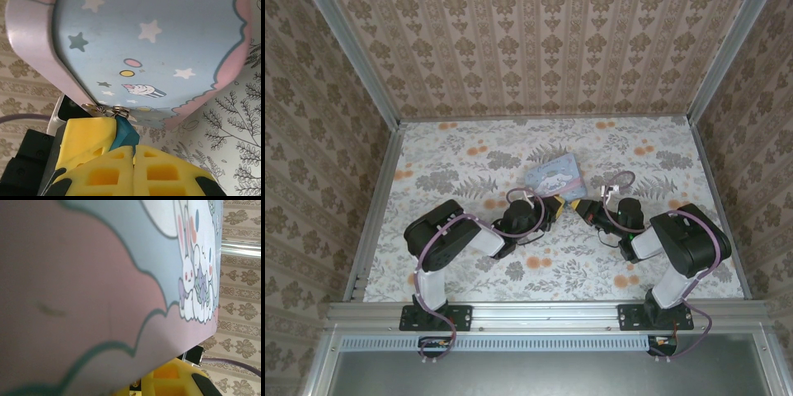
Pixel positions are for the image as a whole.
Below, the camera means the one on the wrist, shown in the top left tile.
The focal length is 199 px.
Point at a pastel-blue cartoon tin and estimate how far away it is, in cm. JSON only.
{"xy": [159, 24], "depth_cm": 5.9}
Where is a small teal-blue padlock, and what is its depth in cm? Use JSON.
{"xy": [125, 132], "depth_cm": 11.1}
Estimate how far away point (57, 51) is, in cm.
7.0
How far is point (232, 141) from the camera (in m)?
0.146
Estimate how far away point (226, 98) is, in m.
0.159
